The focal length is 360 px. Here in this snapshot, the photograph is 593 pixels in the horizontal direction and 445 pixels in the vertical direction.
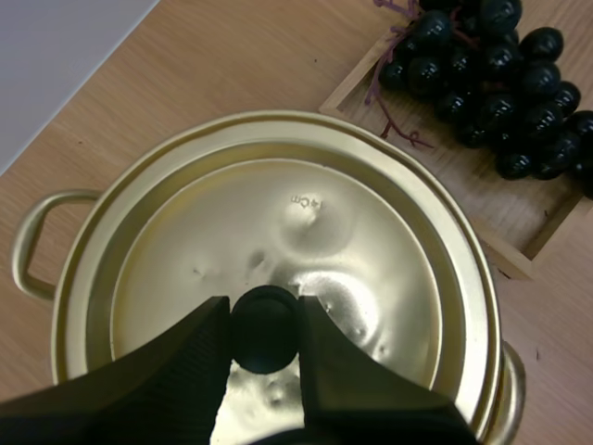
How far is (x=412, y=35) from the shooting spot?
0.653ft

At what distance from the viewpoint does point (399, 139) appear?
23.1cm

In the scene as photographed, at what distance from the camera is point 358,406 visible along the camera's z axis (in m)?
0.054

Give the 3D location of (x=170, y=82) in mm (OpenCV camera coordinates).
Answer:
(-93, -98, 253)

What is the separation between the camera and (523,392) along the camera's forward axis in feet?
0.437

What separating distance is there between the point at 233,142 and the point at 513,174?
0.158m

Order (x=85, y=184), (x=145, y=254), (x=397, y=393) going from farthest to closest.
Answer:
(x=85, y=184)
(x=145, y=254)
(x=397, y=393)

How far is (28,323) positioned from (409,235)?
250mm

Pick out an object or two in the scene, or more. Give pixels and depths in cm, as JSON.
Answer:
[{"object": "lid", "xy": [315, 232], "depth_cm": 15.2}]

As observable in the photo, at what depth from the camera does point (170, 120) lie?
250 mm

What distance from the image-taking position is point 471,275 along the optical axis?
5.53 inches

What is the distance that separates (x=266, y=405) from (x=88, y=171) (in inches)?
7.92

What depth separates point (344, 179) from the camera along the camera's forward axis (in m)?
0.152

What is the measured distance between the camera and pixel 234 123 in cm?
14.7

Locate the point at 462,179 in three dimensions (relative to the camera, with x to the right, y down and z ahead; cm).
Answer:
(10.1, -2.7, 22.7)

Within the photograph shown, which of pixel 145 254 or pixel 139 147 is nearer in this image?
pixel 145 254

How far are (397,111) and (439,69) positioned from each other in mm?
41

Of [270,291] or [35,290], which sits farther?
[35,290]
